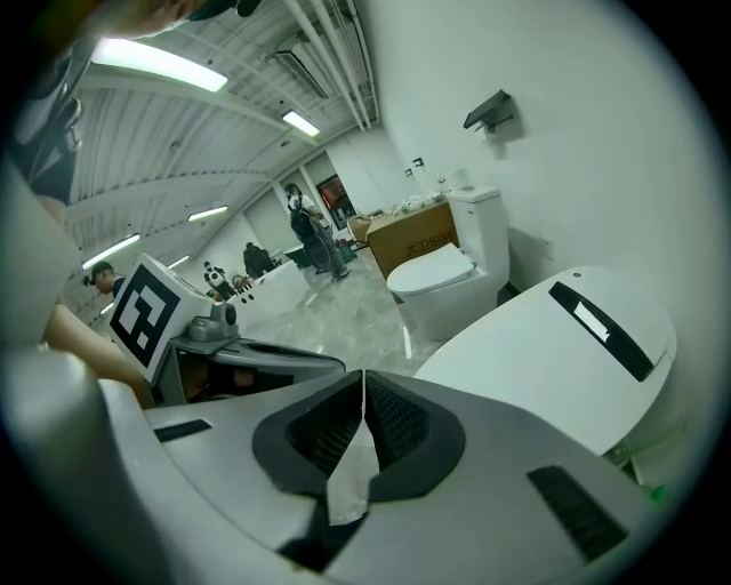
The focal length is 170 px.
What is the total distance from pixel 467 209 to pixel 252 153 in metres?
3.960

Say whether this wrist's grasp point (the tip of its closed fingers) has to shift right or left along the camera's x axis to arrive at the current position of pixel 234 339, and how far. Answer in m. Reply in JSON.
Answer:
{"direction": "left", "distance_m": 0.110}

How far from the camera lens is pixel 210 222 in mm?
3760

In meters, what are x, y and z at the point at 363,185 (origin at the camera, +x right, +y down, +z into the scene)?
(-0.046, -2.546, 3.855)

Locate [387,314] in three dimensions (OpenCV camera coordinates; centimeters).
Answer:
(18.2, 21.0, 139.8)

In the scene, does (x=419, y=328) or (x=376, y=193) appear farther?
(x=376, y=193)

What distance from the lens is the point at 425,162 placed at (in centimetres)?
173.4

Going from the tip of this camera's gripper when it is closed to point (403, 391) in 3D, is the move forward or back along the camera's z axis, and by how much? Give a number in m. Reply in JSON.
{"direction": "back", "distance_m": 0.034}

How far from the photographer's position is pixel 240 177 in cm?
296.3

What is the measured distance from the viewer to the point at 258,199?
4.169 m

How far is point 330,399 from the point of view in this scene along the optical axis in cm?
7.0

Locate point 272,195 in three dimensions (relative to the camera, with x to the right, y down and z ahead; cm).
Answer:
(-261.3, -261.8, 413.8)

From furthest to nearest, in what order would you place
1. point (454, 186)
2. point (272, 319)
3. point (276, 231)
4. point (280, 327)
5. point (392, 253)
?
point (276, 231) → point (272, 319) → point (280, 327) → point (392, 253) → point (454, 186)

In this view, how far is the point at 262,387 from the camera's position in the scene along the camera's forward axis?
0.098 metres

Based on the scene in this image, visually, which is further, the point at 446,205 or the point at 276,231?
the point at 276,231

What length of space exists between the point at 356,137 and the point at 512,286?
444.2cm

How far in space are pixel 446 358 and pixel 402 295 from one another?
1.550 ft

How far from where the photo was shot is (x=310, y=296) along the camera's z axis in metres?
2.568

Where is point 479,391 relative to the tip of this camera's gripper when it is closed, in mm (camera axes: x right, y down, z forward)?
(225, 144, 161)

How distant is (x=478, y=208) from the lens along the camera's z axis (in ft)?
1.739

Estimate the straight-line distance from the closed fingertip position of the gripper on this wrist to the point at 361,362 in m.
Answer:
1.059

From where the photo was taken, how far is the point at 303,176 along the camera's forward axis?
3.966m

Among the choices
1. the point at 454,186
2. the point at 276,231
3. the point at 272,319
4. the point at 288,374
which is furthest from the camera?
the point at 276,231

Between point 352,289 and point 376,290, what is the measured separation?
41.5 cm

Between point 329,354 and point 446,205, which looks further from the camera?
point 329,354

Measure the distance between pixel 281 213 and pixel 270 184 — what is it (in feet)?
2.920

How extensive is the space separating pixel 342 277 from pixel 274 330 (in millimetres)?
1274
